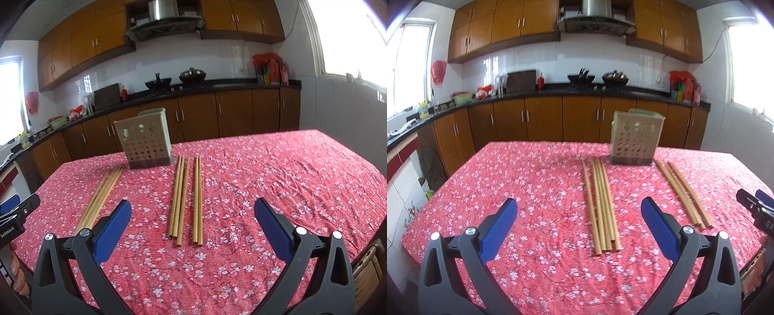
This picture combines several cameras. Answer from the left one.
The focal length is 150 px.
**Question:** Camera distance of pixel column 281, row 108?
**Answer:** 1.48 meters from the camera.

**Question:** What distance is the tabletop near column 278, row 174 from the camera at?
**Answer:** Roughly 0.29 meters.

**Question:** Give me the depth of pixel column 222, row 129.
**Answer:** It's 1.55 meters away.

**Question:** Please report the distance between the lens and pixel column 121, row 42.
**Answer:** That's 1.16 meters.

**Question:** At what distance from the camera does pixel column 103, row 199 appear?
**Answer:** Somewhere near 0.28 meters.

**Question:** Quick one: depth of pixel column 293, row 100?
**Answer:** I'd estimate 1.44 meters.

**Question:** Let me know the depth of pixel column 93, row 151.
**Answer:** About 1.49 meters.

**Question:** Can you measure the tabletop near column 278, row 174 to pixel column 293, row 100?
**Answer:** roughly 1.72 meters

